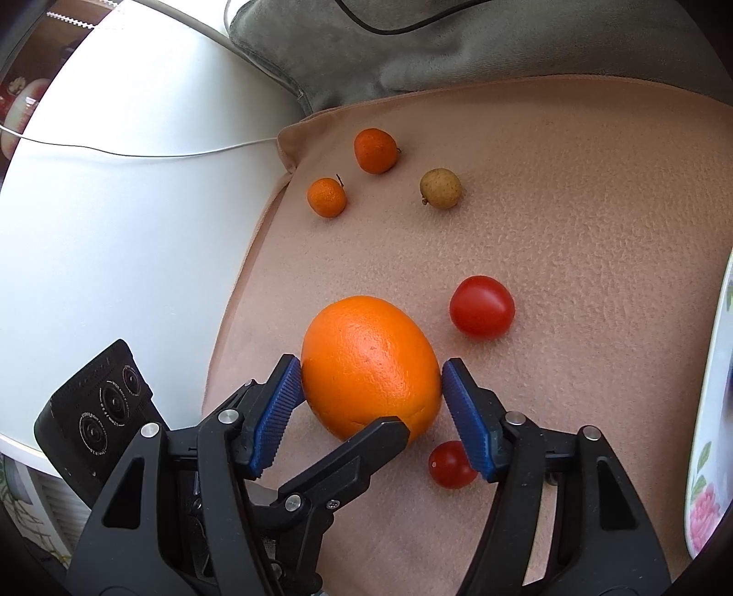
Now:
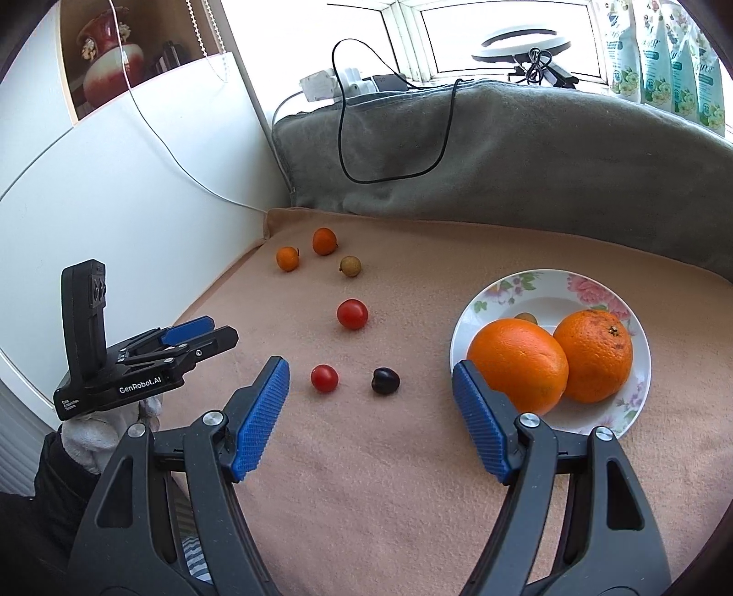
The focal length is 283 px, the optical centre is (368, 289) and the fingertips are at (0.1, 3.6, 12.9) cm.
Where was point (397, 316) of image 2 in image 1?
[571, 297]
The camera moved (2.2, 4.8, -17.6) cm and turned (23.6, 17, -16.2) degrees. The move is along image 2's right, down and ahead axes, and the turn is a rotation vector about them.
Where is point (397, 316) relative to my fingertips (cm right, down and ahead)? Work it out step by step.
In image 1: (571, 297)
Lens distortion: significant, but it mostly cancels in the depth
With the camera's turn undone = (571, 297) rotated by (-23.6, -17, 16.2) degrees = (455, 457)
Parallax in y = 457 - 316 = 141 px
Pixels from centre = 457 - 289 = 168 px
Depth = (focal length * move down - pixels from centre * move ahead) / parallax = (283 * 4.8 - 168 * (-17.6)) / 141 = (1358.4 - (-2956.8)) / 141 = 4315.2 / 141 = 30.6 cm
Right of the camera = (x - centre x) * depth / focal length = (397 - 368) * 30.6 / 283 = 3.1 cm
Down from the camera = (y - centre y) * depth / focal length = (316 - 289) * 30.6 / 283 = 2.9 cm
From the fingertips = (right, down, depth) - fingertips = (3.1, 2.9, 30.6) - (0.1, 3.6, 12.9) = (3.0, -0.7, 17.7) cm
Is that point where the fingertips would close? no
